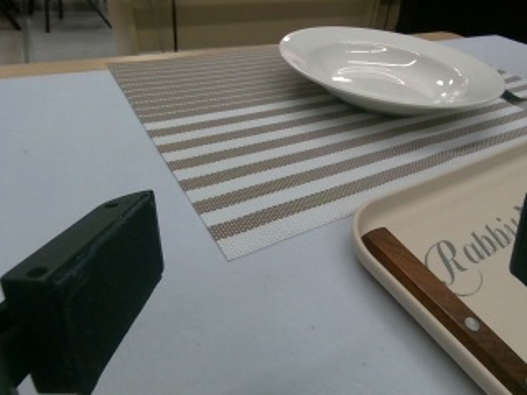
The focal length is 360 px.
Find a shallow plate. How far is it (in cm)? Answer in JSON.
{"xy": [391, 66], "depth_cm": 40.5}
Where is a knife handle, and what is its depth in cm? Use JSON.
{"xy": [452, 310], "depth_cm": 14.9}
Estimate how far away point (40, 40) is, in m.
2.435
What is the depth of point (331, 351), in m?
0.145
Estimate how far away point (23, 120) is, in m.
0.258
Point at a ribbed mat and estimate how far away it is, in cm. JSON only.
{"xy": [279, 148], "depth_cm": 26.1}
